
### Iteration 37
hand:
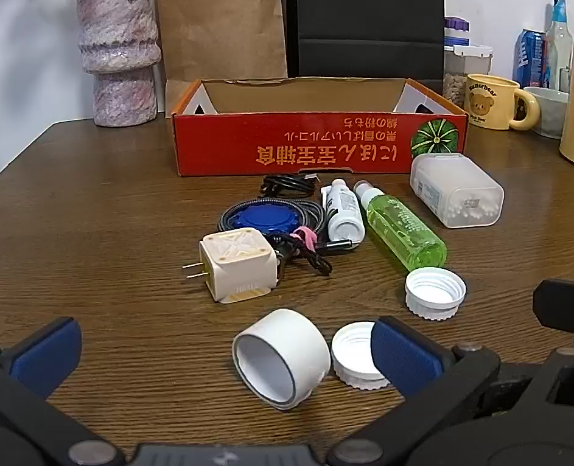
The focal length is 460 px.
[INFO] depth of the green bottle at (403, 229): 13.0 inches.

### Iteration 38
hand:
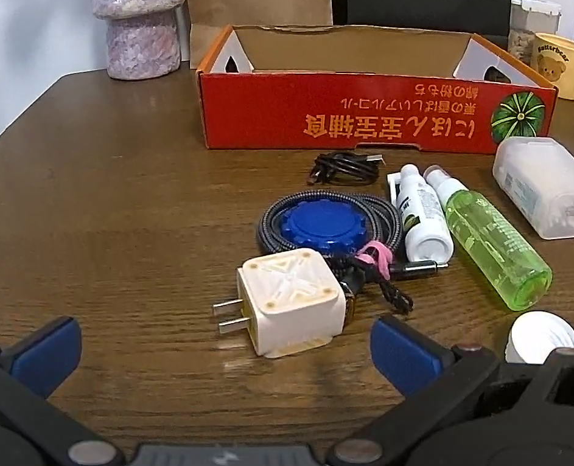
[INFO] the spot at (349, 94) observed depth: 14.2 inches.
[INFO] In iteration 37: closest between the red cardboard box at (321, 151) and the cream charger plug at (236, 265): The cream charger plug.
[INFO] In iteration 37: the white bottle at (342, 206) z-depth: 14.3 inches.
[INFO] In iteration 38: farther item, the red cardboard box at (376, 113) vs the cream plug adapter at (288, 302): The red cardboard box.
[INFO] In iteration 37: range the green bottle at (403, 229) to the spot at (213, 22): 20.4 inches.
